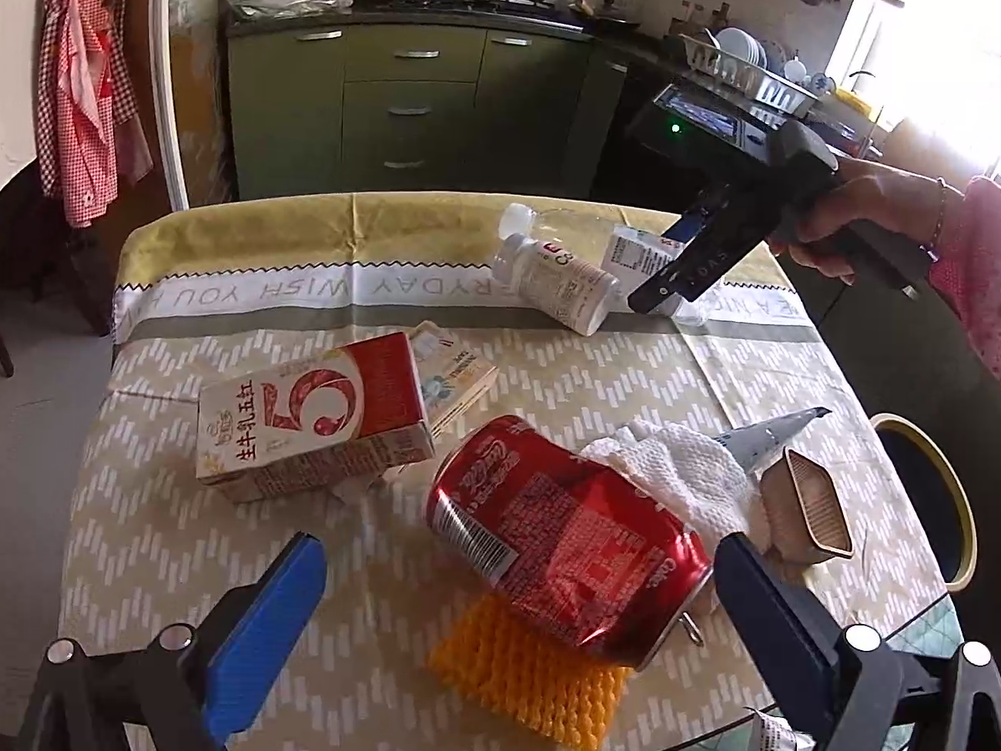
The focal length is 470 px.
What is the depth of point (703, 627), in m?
0.215
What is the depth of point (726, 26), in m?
1.236
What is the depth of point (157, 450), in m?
0.213
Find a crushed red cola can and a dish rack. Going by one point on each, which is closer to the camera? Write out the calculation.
Crushed red cola can: at (580, 551), depth: about 16.7 cm
Dish rack: at (760, 85), depth: about 102.2 cm
Compare the depths: 16.7 < 102.2
Closer: crushed red cola can
